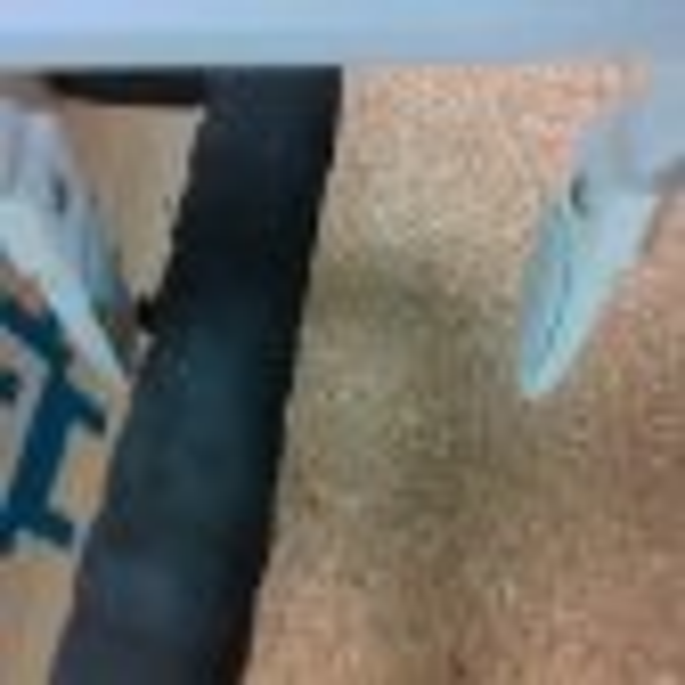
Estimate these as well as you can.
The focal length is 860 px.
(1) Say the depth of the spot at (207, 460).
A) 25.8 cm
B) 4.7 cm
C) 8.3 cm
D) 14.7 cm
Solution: D
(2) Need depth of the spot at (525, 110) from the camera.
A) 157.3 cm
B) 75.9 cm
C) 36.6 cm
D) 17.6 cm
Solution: C
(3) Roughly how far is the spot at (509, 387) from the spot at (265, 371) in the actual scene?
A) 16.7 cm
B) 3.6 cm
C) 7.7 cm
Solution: A
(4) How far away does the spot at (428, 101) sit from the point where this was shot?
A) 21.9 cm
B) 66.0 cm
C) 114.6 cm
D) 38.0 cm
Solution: D
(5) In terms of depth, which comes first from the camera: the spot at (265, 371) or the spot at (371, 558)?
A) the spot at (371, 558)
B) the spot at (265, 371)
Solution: B
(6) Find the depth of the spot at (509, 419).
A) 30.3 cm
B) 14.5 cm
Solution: A
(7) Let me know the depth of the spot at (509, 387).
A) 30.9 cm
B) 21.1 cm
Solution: A
